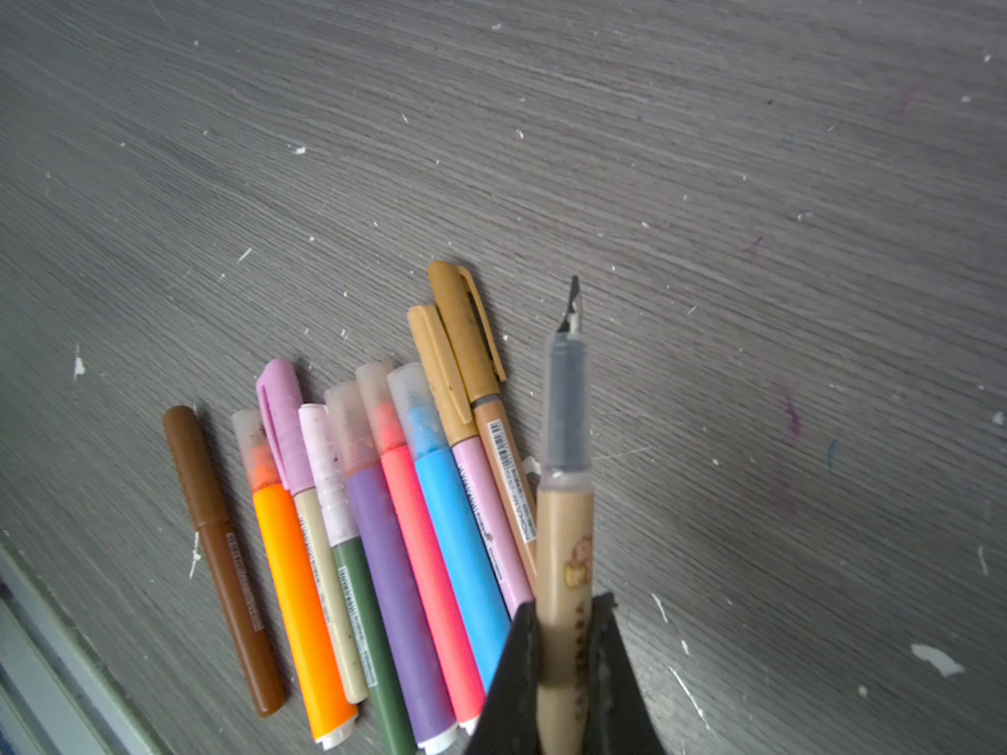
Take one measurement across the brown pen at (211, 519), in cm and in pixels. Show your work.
True span: about 13.8 cm
Edge pixels: (176, 406), (273, 713)
Span in the image = sqrt((273 - 176)^2 + (713 - 406)^2) = 322 px
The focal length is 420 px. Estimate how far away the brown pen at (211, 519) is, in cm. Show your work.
Depth = focal length * true span / span in the image = 420 * 13.8 / 322 = 18.0 cm
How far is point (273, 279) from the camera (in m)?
0.211
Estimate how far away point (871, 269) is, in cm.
14.0
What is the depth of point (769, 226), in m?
0.151
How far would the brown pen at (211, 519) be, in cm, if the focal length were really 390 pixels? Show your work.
Depth = focal length * true span / span in the image = 390 * 13.8 / 322 = 16.7 cm
